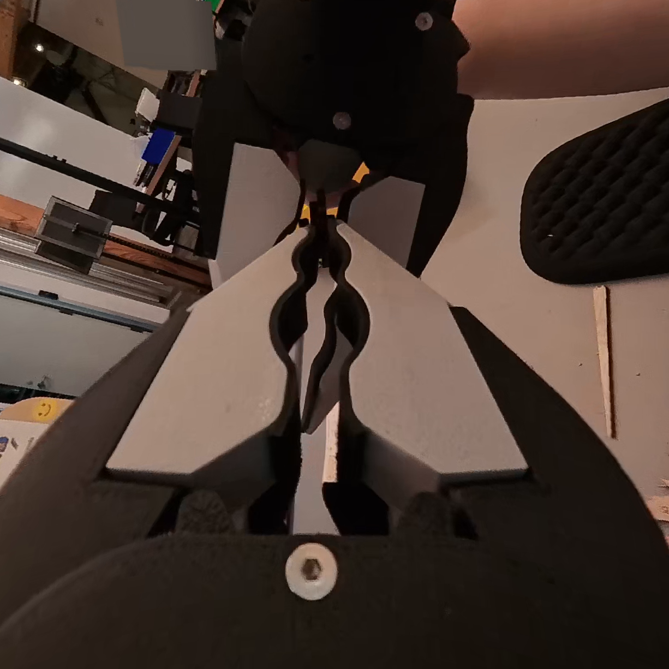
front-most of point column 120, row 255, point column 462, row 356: point column 462, row 356
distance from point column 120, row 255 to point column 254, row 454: 281.7 centimetres
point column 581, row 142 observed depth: 34.0 centimetres
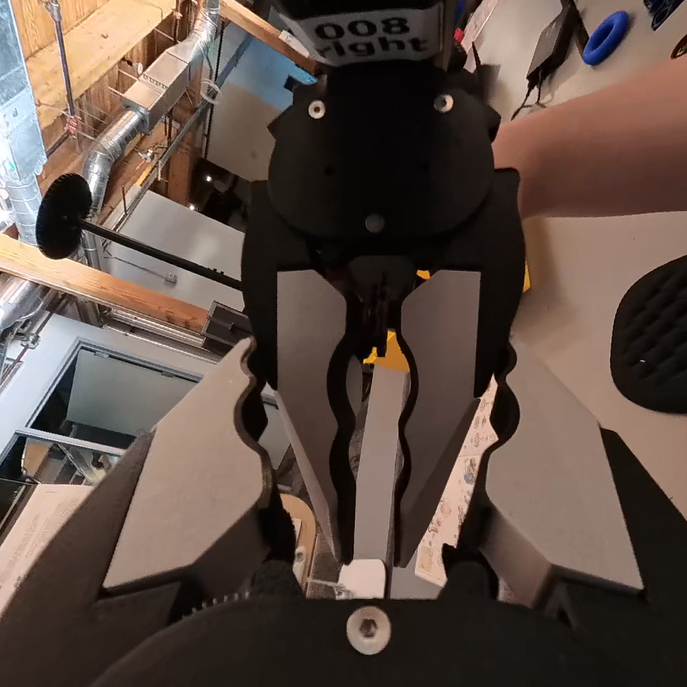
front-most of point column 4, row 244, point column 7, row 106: point column 7, row 106
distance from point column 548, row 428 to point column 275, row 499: 6.3 centimetres
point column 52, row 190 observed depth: 179.2 centimetres
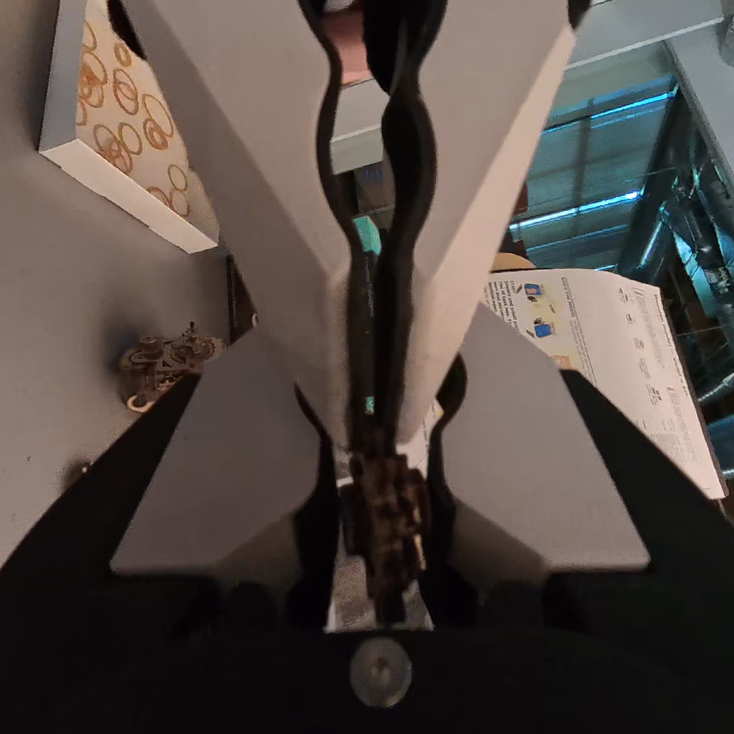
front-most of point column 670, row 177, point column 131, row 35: point column 131, row 35
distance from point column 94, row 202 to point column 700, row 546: 44.3 centimetres
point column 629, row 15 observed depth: 288.9 centimetres
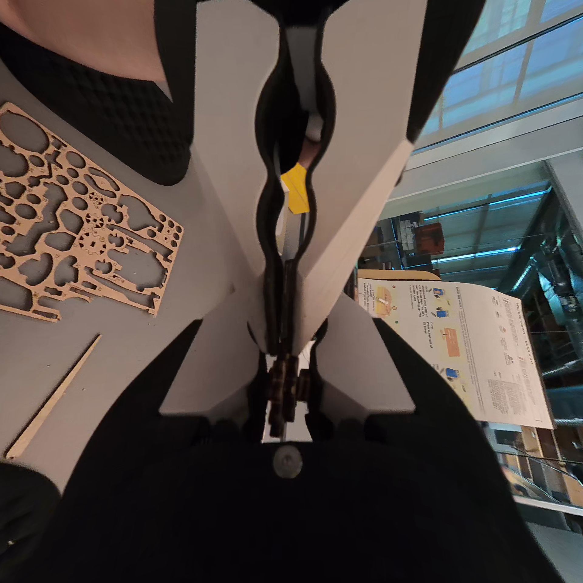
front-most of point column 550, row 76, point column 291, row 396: point column 291, row 396
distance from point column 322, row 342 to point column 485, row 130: 384.3 centimetres
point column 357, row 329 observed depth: 9.0 centimetres
